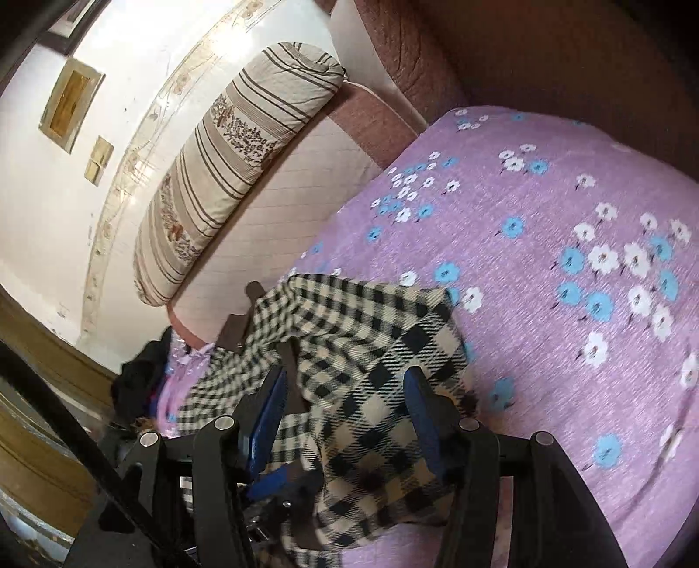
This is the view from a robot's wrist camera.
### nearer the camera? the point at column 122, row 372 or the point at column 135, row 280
the point at column 135, row 280

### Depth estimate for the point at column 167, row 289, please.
around 59.4 cm

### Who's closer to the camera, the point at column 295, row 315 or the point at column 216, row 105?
the point at column 295, row 315

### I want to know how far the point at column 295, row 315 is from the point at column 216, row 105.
around 59.5 cm

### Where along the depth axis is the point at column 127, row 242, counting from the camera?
around 74.6 cm

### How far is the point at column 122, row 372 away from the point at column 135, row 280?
around 51.1 cm

